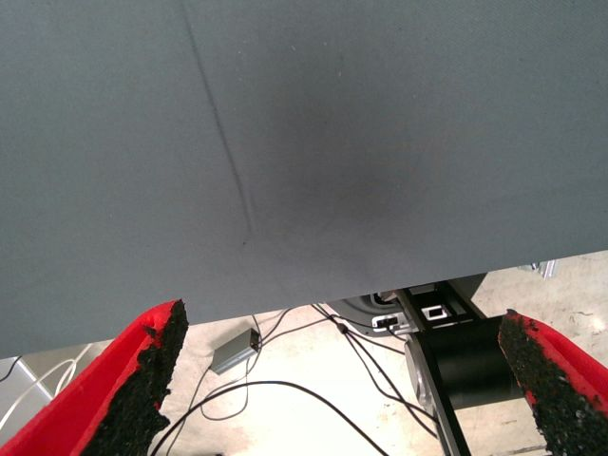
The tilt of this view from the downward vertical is 30°.
